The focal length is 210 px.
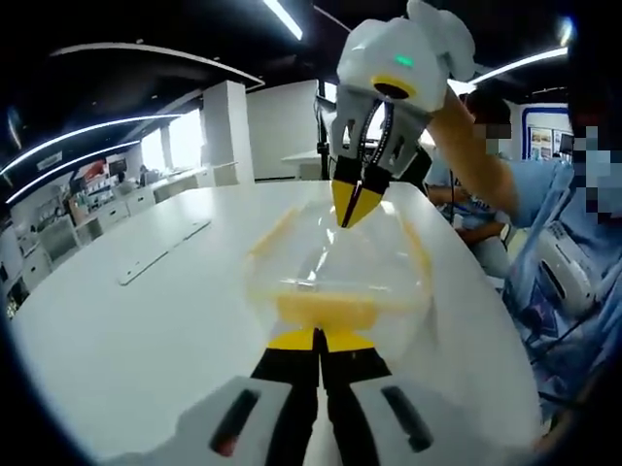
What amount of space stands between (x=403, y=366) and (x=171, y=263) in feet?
1.255

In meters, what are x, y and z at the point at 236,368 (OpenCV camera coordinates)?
(-0.069, 0.119, 0.140)

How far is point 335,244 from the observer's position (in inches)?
12.97

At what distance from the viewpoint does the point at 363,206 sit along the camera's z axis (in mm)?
179

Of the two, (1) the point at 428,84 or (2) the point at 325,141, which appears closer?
(1) the point at 428,84

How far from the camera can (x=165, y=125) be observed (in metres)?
4.204

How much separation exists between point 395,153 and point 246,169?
15.433 feet

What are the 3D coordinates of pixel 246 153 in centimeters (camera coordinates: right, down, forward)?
(-159.4, -179.2, 428.3)

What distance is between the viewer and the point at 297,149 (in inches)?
179.78

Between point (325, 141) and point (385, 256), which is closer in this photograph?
point (385, 256)

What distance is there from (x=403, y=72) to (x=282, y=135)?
16.432ft

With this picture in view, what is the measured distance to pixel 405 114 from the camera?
0.133 m

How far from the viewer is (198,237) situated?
1.332ft

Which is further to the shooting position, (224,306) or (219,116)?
(219,116)

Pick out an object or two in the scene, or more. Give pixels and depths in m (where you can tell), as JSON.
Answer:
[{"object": "clear plastic storage box", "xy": [336, 271]}, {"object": "thin pale strip", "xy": [143, 262], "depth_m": 0.307}, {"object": "blue shirt", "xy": [604, 229]}, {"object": "white table", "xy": [117, 330]}]

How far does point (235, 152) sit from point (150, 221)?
12.741 feet

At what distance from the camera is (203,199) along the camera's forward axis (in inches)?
29.48

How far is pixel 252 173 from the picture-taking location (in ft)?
15.033
